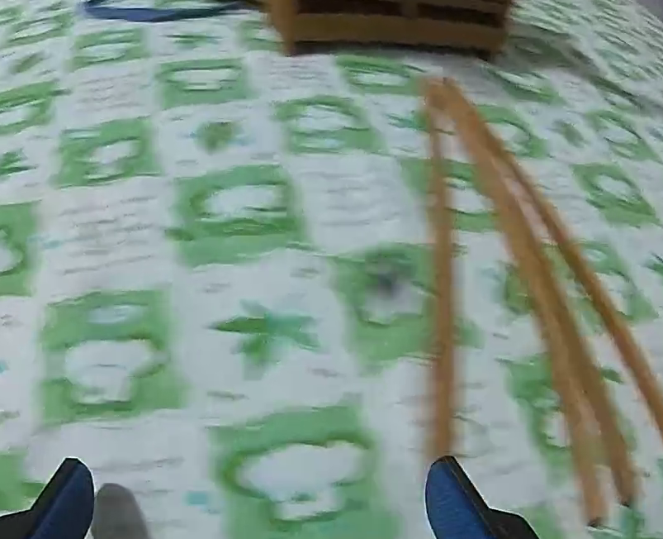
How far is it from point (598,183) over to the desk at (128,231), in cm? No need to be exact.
22
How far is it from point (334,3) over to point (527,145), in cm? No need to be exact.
12
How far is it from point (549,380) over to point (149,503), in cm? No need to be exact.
13
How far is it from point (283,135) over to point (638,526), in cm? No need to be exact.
20
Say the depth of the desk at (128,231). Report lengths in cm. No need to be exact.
17
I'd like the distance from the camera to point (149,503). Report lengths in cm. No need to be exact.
11
